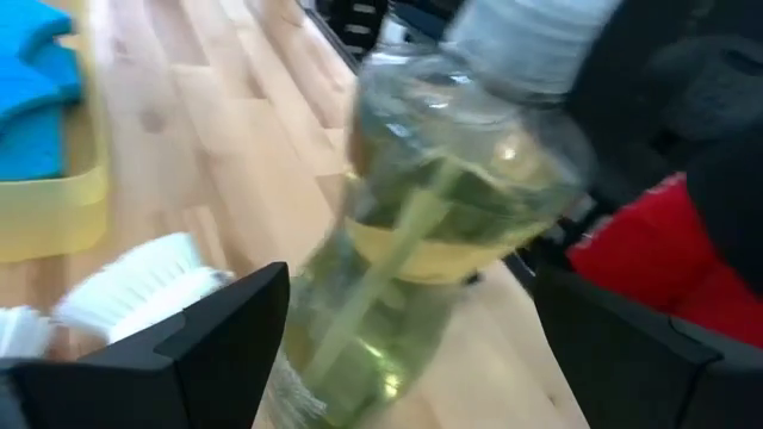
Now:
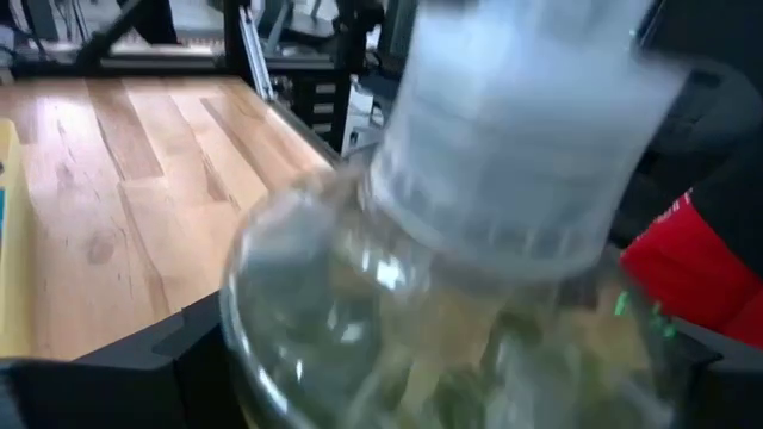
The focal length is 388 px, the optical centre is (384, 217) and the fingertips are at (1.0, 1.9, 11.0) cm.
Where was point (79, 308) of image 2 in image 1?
[141, 163]
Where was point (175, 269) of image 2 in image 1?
[219, 149]
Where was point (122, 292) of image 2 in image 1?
[175, 158]
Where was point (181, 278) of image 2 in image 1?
[224, 156]
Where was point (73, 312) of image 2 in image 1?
[136, 166]
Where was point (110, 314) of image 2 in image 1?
[166, 173]
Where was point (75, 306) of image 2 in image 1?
[138, 162]
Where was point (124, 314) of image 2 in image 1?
[177, 175]
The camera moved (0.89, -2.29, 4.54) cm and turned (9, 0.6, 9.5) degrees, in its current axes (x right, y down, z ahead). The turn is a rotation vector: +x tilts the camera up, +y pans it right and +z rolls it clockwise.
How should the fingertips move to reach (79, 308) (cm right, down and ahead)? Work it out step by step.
In image 1: (141, 163)
Lens distortion: small
Corrected for the turn = (141, 163) rotated by (-9, -0.6, -9.5) degrees = (135, 265)
Parallax in x = 135 - 79 = 56 px
Pixels from centre = 135 - 384 = -249 px
Depth = (focal length * move right - pixels from centre * move ahead) / parallax = (388 * 0.89 - (-249) * 4.54) / 56 = (345.32 - (-1130.46)) / 56 = 1475.78 / 56 = 26.4 cm
Right of the camera ≈ -21.1 cm
Down from the camera ≈ 6.3 cm
From the fingertips = (right, down, depth) - fingertips = (-21.1, 6.3, 26.4) - (1.0, 1.9, 11.0) = (-22.1, 4.4, 15.4) cm
Between the fingers? no
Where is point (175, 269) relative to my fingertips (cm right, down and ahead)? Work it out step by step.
In image 1: (219, 149)
Lens distortion: small
Corrected for the turn = (219, 149) rotated by (-9, -0.6, -9.5) degrees = (212, 238)
Parallax in x = 212 - 175 = 37 px
Pixels from centre = 212 - 384 = -172 px
Depth = (focal length * move right - pixels from centre * move ahead) / parallax = (388 * 0.89 - (-172) * 4.54) / 37 = (345.32 - (-780.88)) / 37 = 1126.2 / 37 = 30.4 cm
Right of the camera ≈ -16.5 cm
Down from the camera ≈ 4.2 cm
From the fingertips = (right, down, depth) - fingertips = (-16.5, 4.2, 30.4) - (1.0, 1.9, 11.0) = (-17.5, 2.3, 19.4) cm
Between the fingers? no
